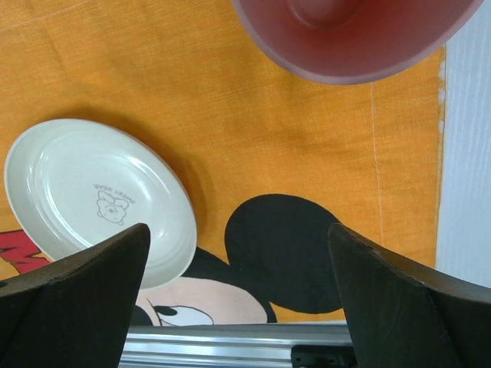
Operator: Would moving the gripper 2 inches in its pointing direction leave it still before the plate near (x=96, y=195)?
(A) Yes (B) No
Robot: (A)
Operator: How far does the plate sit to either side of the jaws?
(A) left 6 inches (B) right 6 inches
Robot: (A)
